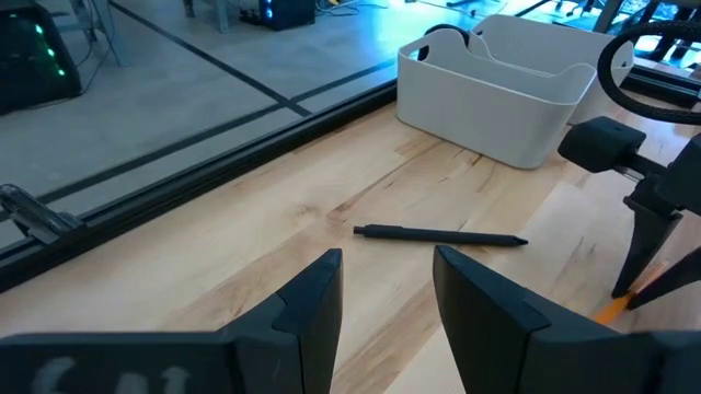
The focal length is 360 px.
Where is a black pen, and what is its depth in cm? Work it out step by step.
Location: (374, 230)
Opposite edges: (354, 229), (527, 242)
Size in pixels = sqrt((527 - 354)**2 + (242 - 229)**2) = 173 px
Physical size ~ 14.4 cm
Depth = focal length * physical size / size in pixels = 360 * 14.4 / 173 = 30.0 cm
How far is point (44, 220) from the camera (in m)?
0.24
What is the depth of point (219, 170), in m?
0.33
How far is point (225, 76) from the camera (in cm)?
235.0
